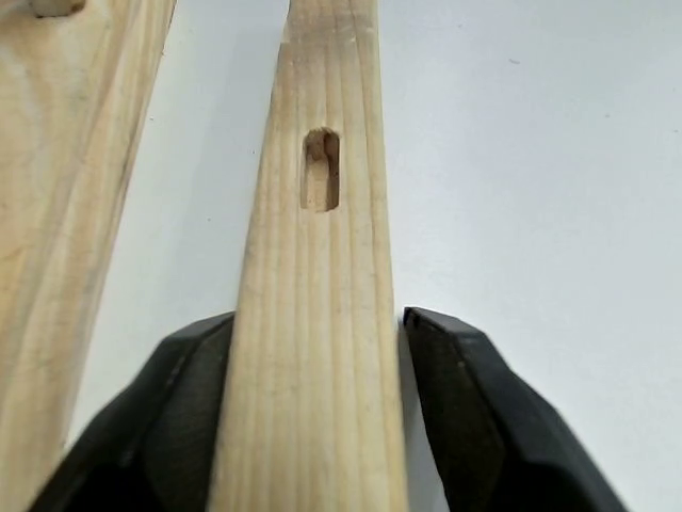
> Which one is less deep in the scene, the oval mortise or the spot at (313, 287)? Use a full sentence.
Of the spot at (313, 287) and the oval mortise, the one nearer the lens is the spot at (313, 287).
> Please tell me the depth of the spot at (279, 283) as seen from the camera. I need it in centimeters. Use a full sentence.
Relative to the camera, the spot at (279, 283) sits at a depth of 8.3 centimeters.
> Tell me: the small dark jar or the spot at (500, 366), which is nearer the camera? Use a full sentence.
There isn't a small dark jar in this view.
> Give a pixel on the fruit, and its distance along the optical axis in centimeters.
I can't find the fruit in this picture.
